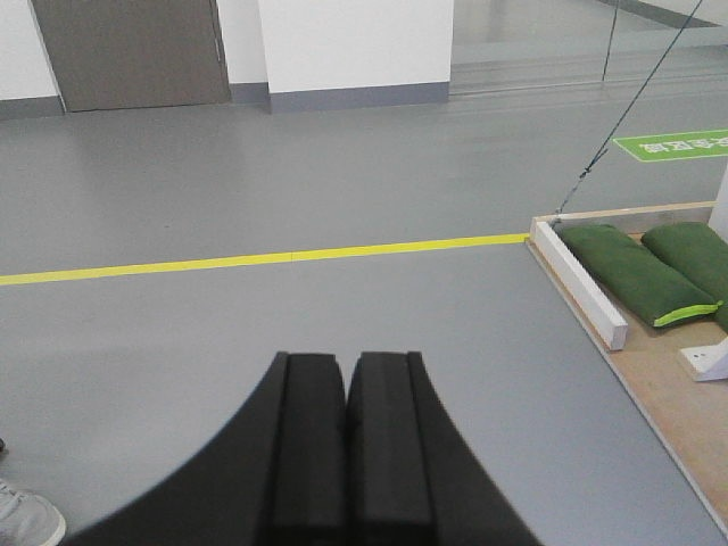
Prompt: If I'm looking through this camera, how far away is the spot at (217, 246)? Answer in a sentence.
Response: From the lens, the spot at (217, 246) is about 1.88m away.

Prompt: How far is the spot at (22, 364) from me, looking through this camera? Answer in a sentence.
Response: The camera sees the spot at (22, 364) at a depth of 1.43m.

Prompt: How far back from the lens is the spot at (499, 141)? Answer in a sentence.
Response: In this image, the depth of the spot at (499, 141) is roughly 2.50m.

